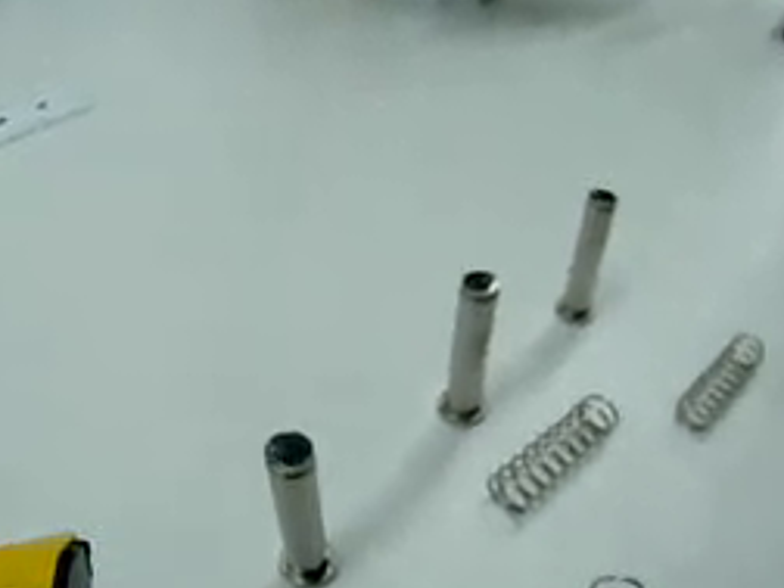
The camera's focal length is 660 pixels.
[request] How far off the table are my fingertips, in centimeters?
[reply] 7.0 centimetres.
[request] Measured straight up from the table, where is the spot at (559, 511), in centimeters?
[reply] 0.0 centimetres.
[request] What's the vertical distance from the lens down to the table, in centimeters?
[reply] 18.3 centimetres.
